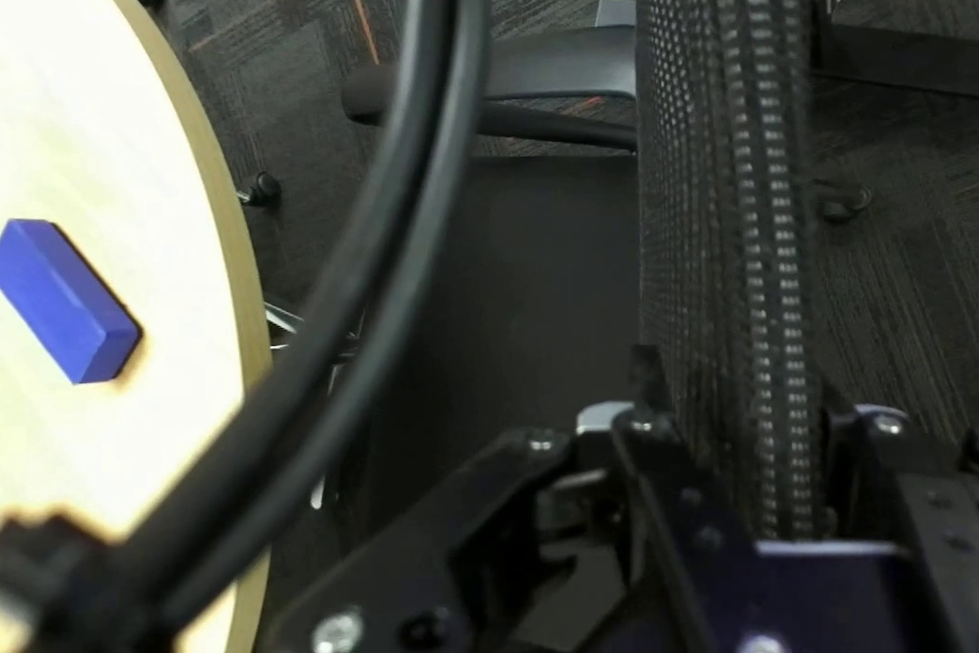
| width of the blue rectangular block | 5.7 cm |
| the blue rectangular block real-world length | 13.0 cm |
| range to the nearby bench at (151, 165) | 46.6 cm |
